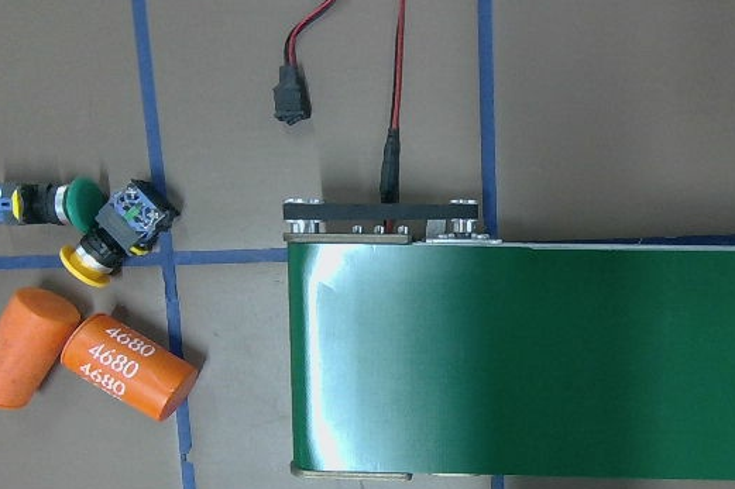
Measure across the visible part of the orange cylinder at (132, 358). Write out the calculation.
True span ≈ 4.6 cm
Edge pixels: (111, 395), (145, 337)
Apparent span = √((145 - 111)² + (395 - 337)²) = 67 px
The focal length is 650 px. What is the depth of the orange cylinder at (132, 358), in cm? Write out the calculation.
Depth = focal length × true span / apparent span = 650 × 4.6 / 67 = 44.6 cm
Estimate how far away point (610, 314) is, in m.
0.404
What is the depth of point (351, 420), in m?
0.422
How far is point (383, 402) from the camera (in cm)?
41.9
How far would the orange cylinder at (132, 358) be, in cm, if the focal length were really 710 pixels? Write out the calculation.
Depth = focal length × true span / apparent span = 710 × 4.6 / 67 = 48.7 cm
